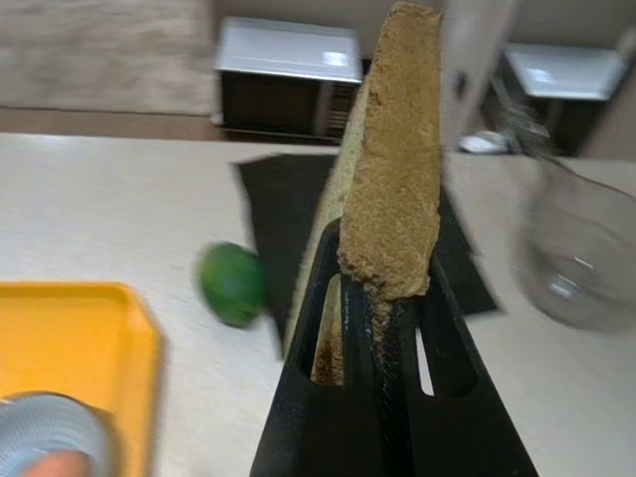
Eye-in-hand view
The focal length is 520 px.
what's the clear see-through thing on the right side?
a clear glass pitcher or jar
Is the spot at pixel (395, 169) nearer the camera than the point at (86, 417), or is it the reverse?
spot at pixel (395, 169)
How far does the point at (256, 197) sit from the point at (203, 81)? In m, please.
1.62
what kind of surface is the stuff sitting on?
It's sitting on a smooth, light-colored countertop.
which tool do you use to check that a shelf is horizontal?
a spirit level
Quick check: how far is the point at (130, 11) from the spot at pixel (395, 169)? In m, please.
2.63
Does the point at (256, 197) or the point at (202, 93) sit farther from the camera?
point at (202, 93)
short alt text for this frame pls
Black gripper holding a tan, rough-textured piece
